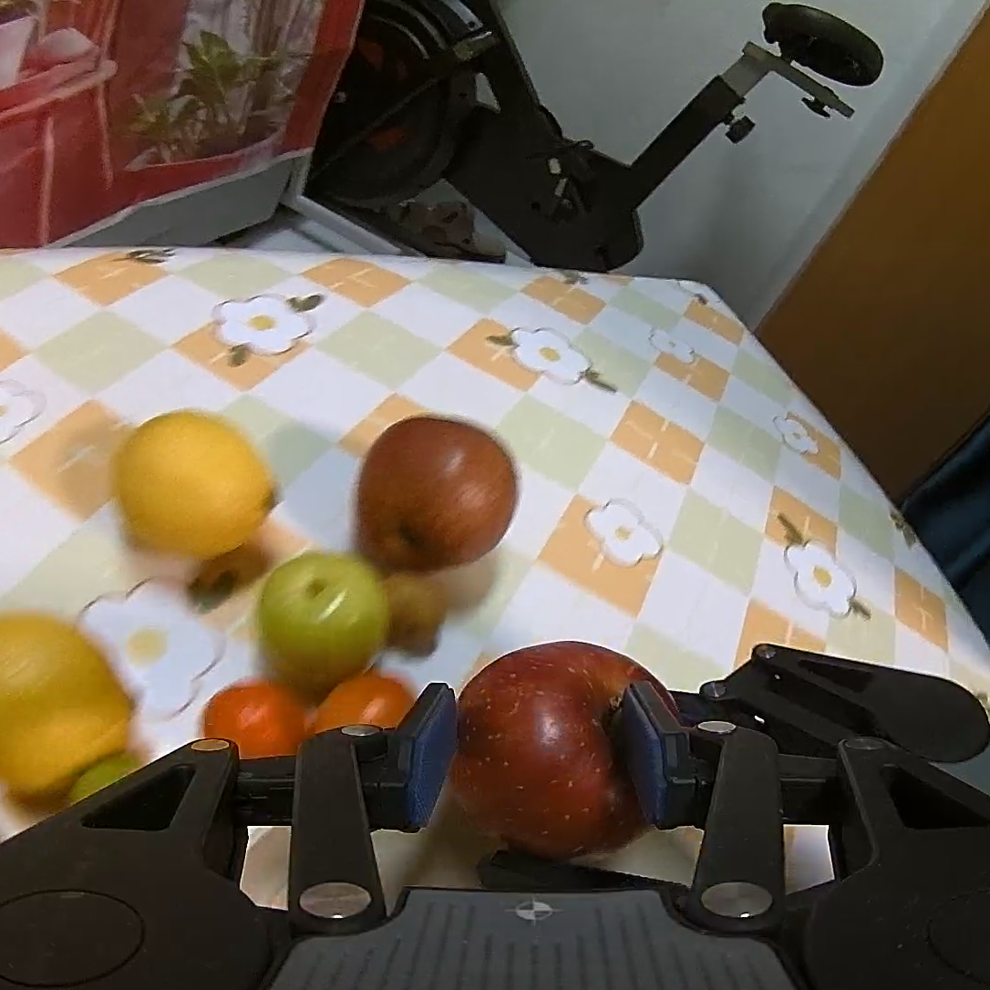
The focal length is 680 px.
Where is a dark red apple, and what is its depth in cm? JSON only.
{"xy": [439, 484], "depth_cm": 25.3}
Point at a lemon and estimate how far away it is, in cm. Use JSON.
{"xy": [191, 488], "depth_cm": 22.1}
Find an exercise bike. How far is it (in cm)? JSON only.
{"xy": [409, 121], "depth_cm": 112.0}
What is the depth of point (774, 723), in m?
0.199
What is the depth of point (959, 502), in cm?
84.3
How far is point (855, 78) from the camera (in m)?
0.796
